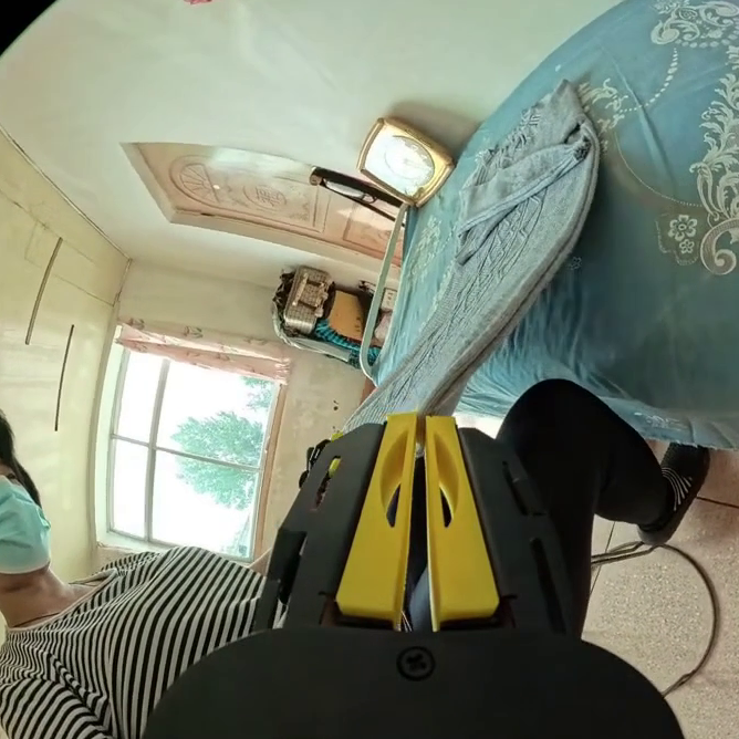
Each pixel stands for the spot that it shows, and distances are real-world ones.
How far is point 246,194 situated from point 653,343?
232.4cm

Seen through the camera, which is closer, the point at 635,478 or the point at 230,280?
the point at 635,478

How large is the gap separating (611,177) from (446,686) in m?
0.562

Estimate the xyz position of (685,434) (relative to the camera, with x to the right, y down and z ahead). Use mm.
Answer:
(469, 75, 296)

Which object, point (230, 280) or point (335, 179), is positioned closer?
point (335, 179)

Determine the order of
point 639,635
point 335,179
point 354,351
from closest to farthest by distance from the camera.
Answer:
point 639,635 < point 335,179 < point 354,351

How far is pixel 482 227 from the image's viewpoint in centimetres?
67.6

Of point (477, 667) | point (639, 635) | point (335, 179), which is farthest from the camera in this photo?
point (335, 179)

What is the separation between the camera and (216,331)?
321.5 centimetres

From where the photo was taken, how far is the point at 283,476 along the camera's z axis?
10.970 ft

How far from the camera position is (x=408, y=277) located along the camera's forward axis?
1254 millimetres

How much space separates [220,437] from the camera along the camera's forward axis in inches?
133.05

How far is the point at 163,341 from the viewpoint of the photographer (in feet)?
10.135

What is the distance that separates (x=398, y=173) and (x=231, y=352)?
8.530 ft

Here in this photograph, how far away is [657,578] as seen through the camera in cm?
40.7

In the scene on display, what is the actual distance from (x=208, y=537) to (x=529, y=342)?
13.961ft

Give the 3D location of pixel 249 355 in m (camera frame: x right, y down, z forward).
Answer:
(-1.287, -0.174, 3.238)

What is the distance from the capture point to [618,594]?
48.6cm

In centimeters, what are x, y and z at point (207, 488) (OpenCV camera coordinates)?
(-202.4, 134.6, 334.2)

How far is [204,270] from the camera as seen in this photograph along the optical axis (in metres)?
3.157

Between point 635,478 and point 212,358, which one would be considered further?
point 212,358

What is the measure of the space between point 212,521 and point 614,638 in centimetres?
409.5

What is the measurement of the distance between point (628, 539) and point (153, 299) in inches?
166.37
